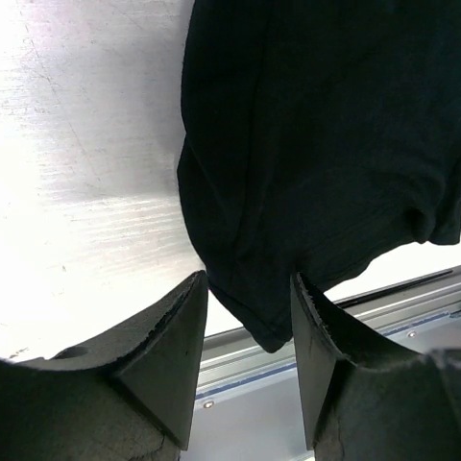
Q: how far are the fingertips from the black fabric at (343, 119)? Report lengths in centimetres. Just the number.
7.6

